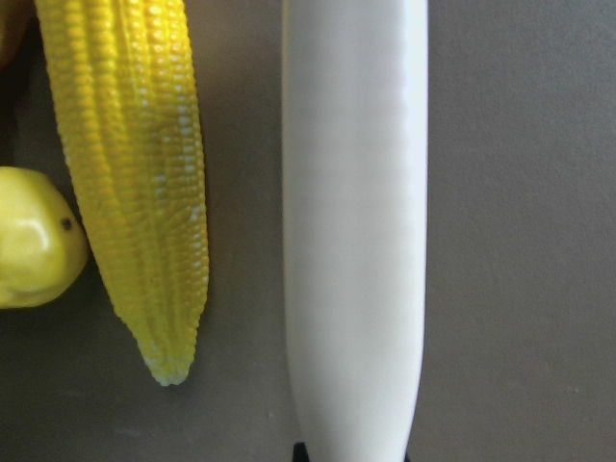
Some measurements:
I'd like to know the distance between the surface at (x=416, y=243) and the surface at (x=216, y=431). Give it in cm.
16.2 cm
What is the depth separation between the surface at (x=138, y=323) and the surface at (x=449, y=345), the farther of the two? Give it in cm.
2.8 cm
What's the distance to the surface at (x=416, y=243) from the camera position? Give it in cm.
11.6 cm
